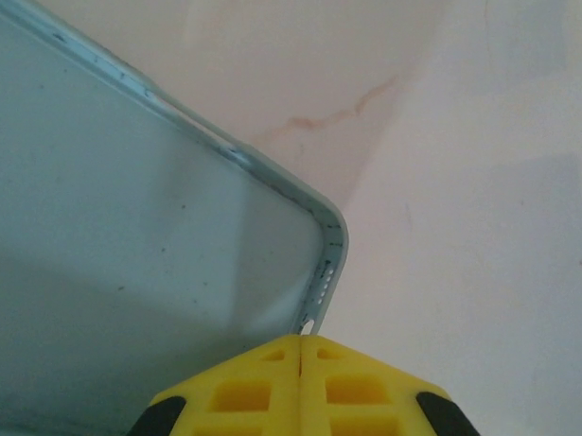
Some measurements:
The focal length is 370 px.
From the camera, the point at (536, 78) is more distant than the point at (241, 210) by 80 mm.
Along the camera's viewing axis, the point at (303, 367) is 73 mm out.
The distance separating the point at (303, 367) and the point at (376, 156) is roughly 74 mm.
The scene depth at the point at (378, 131) is 123 mm.
